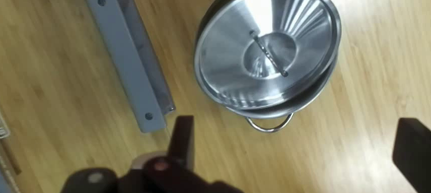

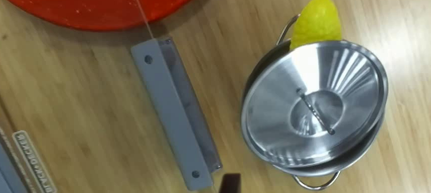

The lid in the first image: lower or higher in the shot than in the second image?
higher
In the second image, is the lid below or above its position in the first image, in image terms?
below
